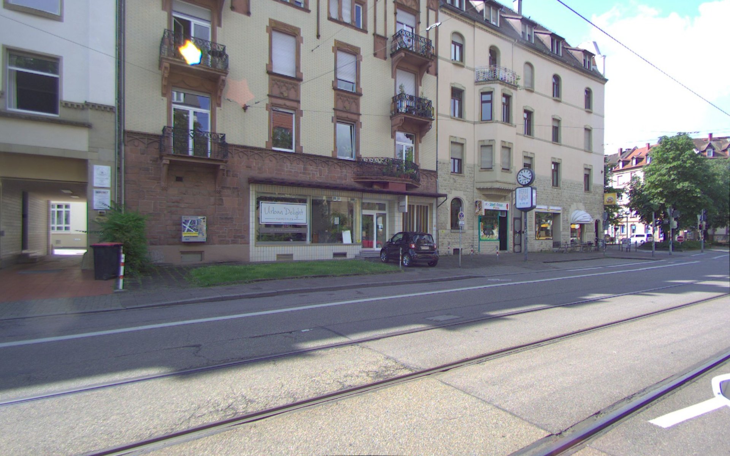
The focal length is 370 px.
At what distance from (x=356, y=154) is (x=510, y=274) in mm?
9988

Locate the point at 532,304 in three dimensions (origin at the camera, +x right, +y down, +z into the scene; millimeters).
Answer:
(3478, 1490, 7904)

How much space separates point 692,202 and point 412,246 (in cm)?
4536

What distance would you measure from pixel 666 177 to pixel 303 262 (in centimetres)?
4782

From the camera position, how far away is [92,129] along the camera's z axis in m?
13.6

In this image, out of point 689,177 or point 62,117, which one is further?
point 689,177

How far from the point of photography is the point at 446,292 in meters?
9.59

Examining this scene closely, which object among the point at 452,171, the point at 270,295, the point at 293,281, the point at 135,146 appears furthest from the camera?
the point at 452,171

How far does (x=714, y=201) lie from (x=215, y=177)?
57.9 m

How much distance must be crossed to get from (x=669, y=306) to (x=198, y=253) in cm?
1575

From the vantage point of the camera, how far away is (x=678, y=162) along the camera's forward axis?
1720 inches

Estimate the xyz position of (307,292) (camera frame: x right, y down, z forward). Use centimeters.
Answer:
(-157, 153, 964)

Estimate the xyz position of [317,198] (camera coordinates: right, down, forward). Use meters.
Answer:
(-2.89, -1.79, 21.63)

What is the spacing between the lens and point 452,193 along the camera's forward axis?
79.3ft

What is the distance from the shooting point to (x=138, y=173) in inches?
573

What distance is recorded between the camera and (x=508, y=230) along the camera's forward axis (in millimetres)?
27078

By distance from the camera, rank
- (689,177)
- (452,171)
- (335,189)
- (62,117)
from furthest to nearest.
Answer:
1. (689,177)
2. (452,171)
3. (335,189)
4. (62,117)

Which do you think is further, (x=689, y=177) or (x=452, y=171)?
(x=689, y=177)

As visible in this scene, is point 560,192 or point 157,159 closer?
point 157,159

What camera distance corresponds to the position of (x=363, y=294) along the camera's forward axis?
30.3 ft

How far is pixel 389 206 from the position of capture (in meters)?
21.7

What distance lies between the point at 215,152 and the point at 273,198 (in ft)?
18.7

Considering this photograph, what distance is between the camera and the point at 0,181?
14298mm
